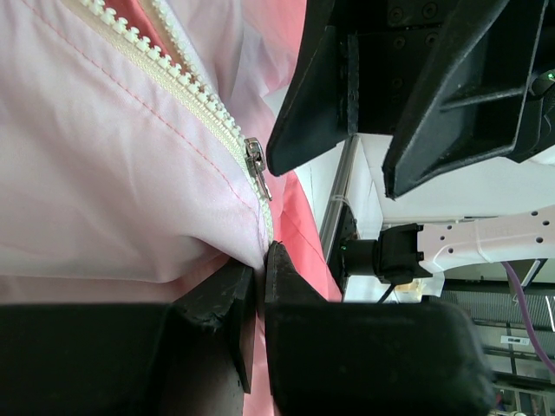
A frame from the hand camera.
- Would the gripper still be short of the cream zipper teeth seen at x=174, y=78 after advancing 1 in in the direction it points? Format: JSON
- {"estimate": false}
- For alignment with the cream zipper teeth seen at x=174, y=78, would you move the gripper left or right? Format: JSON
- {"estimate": "left"}
